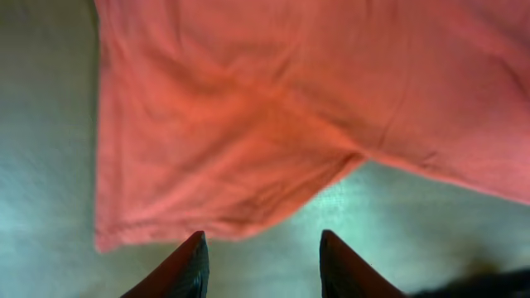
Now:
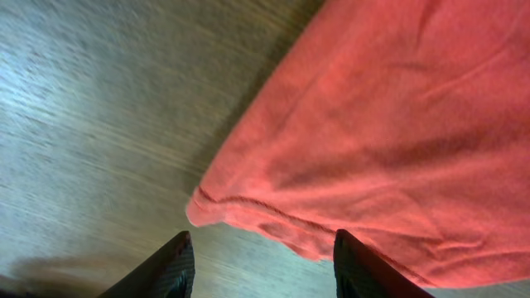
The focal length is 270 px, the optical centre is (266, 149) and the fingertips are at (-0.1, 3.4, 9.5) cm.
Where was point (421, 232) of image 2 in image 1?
[244, 196]
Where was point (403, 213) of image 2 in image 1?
[226, 191]
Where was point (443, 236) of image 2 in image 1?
[256, 193]
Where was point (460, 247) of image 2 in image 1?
[271, 194]
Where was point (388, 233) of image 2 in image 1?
[227, 205]
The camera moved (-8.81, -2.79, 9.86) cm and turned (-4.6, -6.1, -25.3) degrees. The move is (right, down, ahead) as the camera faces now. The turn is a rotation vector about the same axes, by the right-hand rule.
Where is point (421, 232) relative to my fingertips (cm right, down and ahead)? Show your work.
Match in image 1: (244, 196)
Lens distortion: small
Without the rotation = (244, 196) rotated by (4.6, 6.1, 25.3) degrees = (259, 167)
Parallax in x = 259 - 421 = -162 px
Pixels from centre = 259 - 266 = -7 px
Depth = (focal length * move right - pixels from centre * move ahead) / parallax = (270 * (-8.81) - (-7) * 9.86) / (-162) = (-2378.7 - (-69.02)) / (-162) = -2309.68 / (-162) = 14.3 cm
Right of the camera: about 8.4 cm
Down from the camera: about 4.4 cm
From the fingertips = (right, down, depth) - fingertips = (8.4, 4.4, 14.3) - (-0.1, 3.4, 9.5) = (8.5, 1.0, 4.8) cm
Between the fingers? no
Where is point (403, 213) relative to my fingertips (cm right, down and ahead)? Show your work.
Match in image 1: (226, 191)
Lens distortion: small
Without the rotation = (226, 191) rotated by (4.6, 6.1, 25.3) degrees = (245, 155)
Parallax in x = 245 - 403 = -158 px
Pixels from centre = 245 - 266 = -21 px
Depth = (focal length * move right - pixels from centre * move ahead) / parallax = (270 * (-8.81) - (-21) * 9.86) / (-158) = (-2378.7 - (-207.06)) / (-158) = -2171.64 / (-158) = 13.7 cm
Right of the camera: about 7.1 cm
Down from the camera: about 3.3 cm
From the fingertips = (right, down, depth) - fingertips = (7.1, 3.3, 13.7) - (-0.1, 3.4, 9.5) = (7.2, -0.1, 4.2) cm
Between the fingers? no
